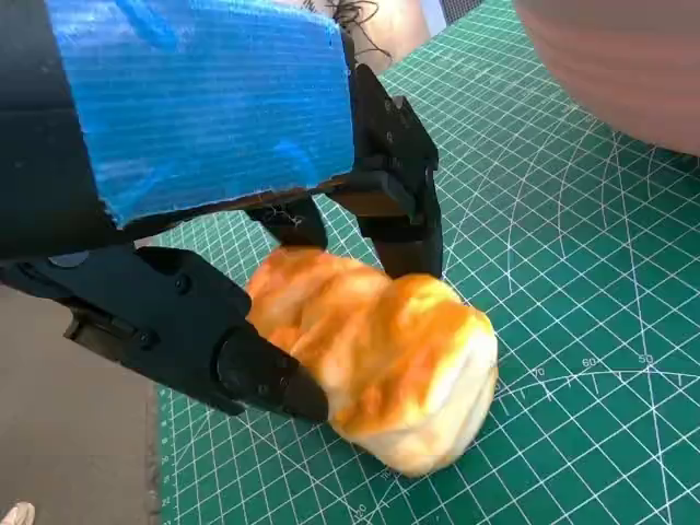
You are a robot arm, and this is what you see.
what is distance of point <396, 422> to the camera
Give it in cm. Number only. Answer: 11.5
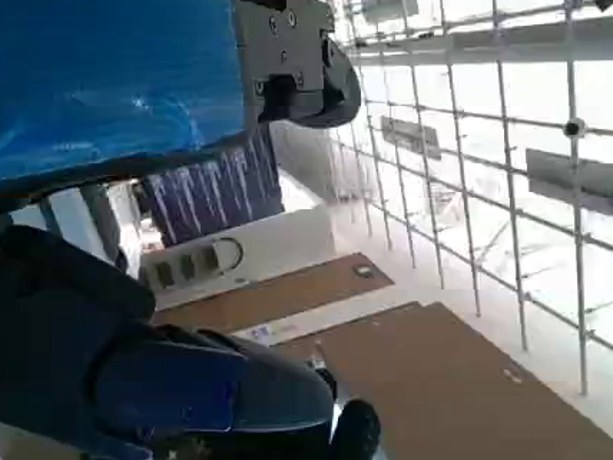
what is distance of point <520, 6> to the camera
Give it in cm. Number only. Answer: 328.9
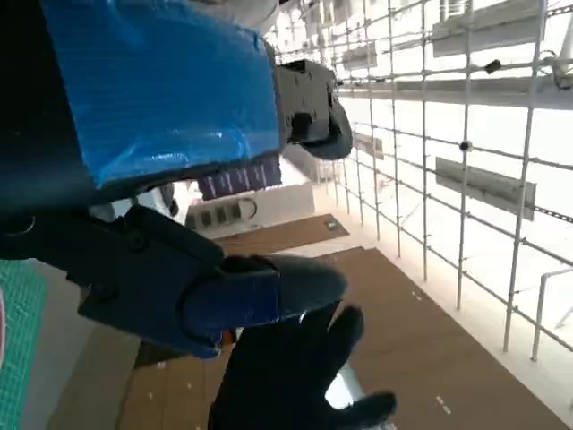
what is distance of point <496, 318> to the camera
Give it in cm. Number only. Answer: 294.9
